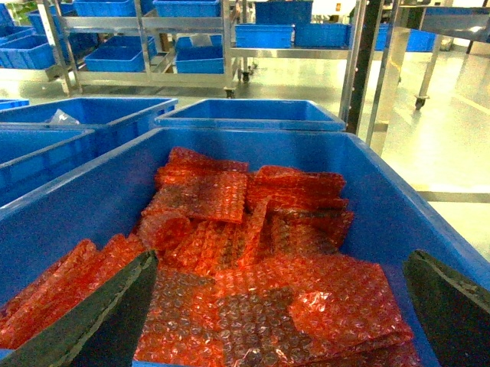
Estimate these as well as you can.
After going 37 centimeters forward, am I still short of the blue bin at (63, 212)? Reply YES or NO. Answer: NO.
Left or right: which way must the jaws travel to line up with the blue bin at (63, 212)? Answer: Left, as far as I can tell.
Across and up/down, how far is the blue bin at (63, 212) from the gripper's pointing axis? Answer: Move 18.9 centimeters left and 9.4 centimeters down.
